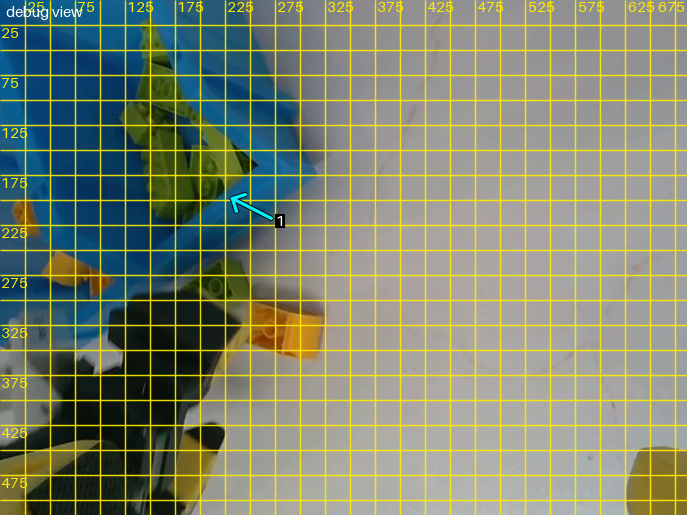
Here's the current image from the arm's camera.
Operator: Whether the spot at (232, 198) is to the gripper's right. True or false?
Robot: False
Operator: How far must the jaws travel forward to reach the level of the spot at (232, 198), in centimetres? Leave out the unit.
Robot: 25.3
